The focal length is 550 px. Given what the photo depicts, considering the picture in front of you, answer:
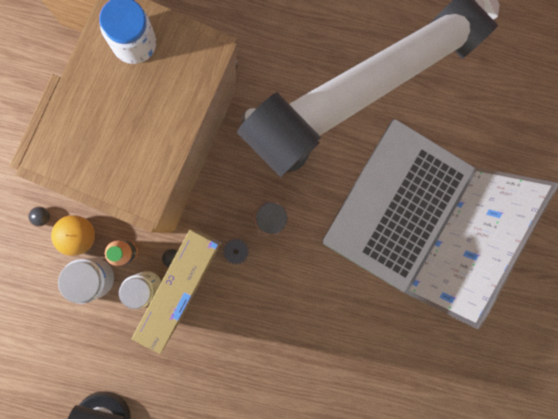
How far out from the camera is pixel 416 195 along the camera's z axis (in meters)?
1.208

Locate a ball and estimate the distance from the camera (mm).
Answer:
(168, 257), 1130 mm

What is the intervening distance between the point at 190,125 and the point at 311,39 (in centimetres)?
46.7

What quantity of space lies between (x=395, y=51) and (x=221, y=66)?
29.3cm

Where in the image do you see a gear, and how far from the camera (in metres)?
[232, 248], 1.166 metres

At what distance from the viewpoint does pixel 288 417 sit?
46.22 inches

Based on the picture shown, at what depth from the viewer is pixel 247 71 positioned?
120.2 centimetres

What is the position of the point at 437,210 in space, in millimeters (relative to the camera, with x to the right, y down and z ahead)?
(347, 3, 1211)

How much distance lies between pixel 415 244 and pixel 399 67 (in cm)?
55.8

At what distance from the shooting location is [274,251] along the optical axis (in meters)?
1.188

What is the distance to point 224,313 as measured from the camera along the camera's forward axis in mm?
1173

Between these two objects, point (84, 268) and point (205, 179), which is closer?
point (84, 268)

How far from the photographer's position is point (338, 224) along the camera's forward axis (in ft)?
3.909

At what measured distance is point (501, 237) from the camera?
109.0 centimetres

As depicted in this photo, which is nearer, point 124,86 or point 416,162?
point 124,86

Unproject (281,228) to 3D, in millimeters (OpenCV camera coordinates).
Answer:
(6, 36, 1062)

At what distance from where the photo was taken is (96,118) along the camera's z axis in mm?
869

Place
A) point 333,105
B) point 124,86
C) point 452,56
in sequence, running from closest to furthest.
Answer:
1. point 333,105
2. point 124,86
3. point 452,56

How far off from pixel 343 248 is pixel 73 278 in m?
0.554

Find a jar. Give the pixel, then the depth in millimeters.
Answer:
(139,289), 1011 millimeters
